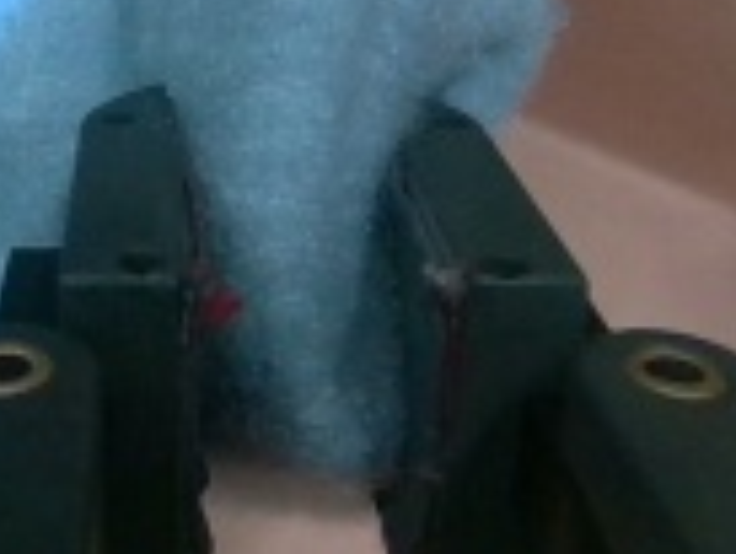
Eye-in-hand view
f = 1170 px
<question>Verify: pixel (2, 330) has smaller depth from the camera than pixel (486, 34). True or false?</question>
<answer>true</answer>
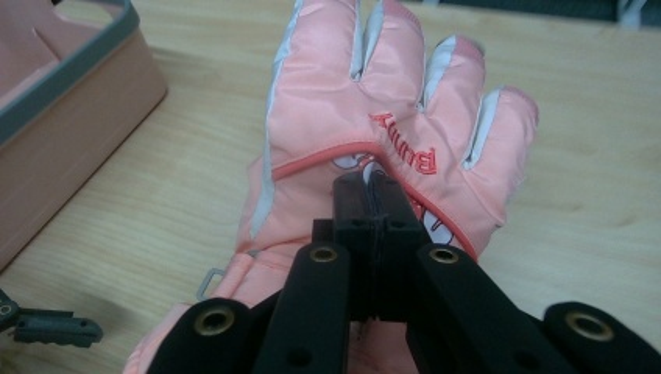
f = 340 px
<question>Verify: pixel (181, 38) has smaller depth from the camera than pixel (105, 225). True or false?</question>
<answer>false</answer>
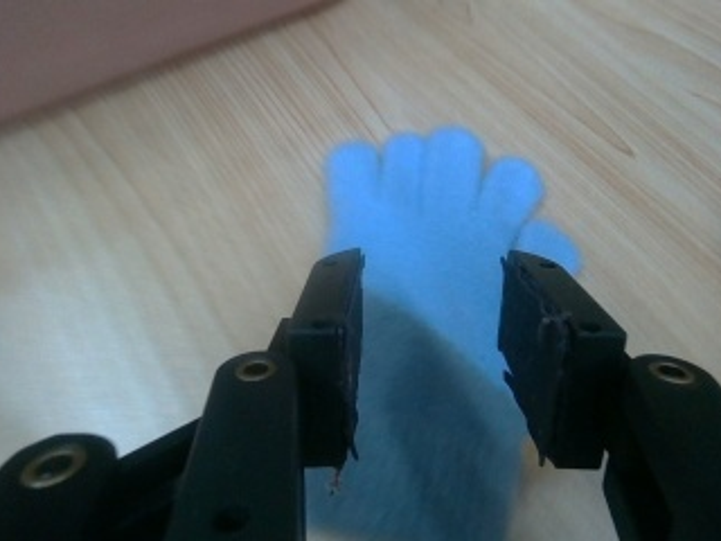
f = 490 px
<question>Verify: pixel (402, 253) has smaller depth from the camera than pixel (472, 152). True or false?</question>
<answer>true</answer>
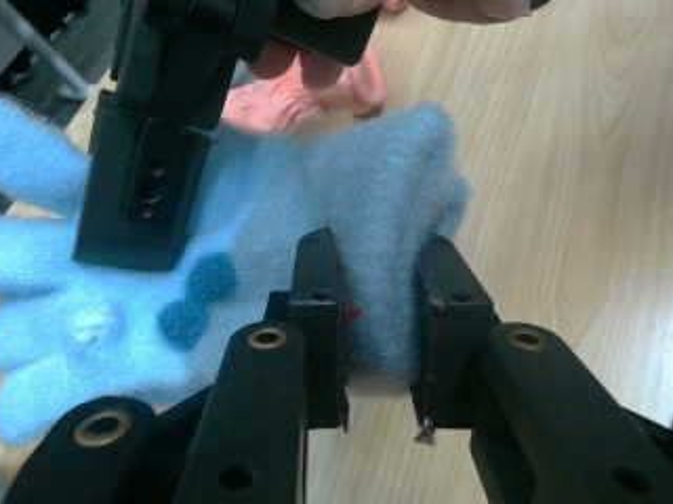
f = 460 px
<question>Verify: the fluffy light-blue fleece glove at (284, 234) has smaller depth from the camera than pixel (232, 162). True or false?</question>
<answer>true</answer>
